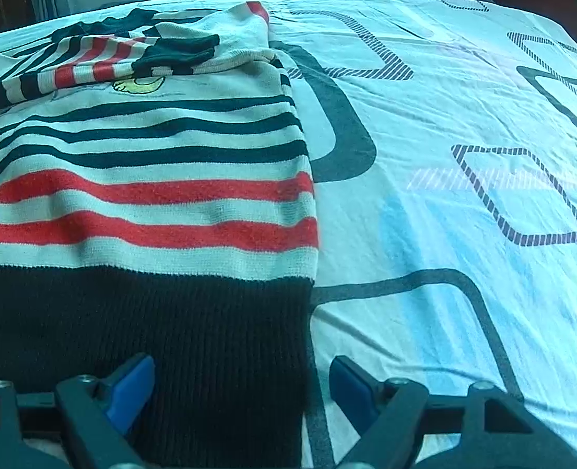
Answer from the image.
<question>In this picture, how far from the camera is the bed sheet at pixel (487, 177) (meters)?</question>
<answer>0.262 m</answer>
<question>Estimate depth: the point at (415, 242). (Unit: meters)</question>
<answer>0.213 m</answer>
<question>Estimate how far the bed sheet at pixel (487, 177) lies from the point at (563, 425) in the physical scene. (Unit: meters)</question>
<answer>0.180 m</answer>
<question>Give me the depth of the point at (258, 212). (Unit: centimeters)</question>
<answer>21.4 cm</answer>
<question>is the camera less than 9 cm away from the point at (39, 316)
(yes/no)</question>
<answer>no</answer>
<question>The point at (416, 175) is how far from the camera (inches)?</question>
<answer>10.0 in</answer>
